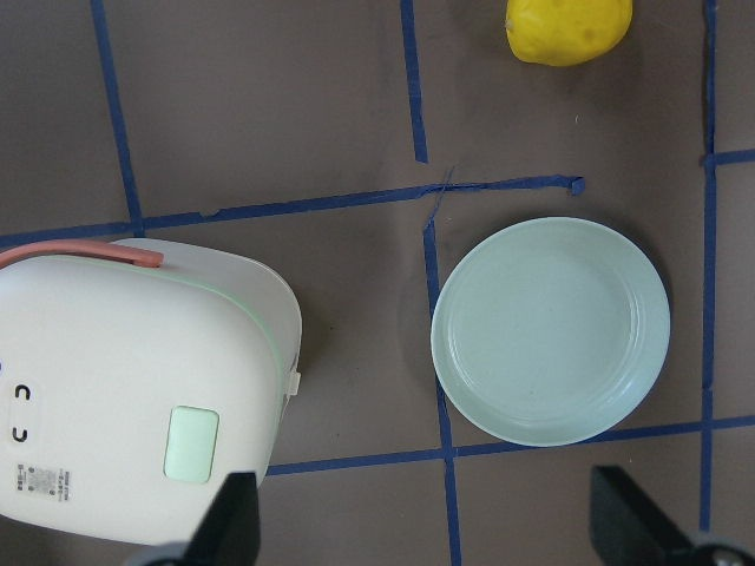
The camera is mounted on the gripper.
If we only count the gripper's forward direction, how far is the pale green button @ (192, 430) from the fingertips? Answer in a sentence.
Projected onto the approach axis, the distance from the fingertips to the pale green button @ (192, 430) comes to 135 mm.
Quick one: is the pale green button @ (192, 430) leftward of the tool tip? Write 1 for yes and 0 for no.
1
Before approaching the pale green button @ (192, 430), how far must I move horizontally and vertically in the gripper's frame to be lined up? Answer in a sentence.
Aligning the claw with the pale green button @ (192, 430) in the gripper's own frame takes 114 mm to the left and 38 mm down.
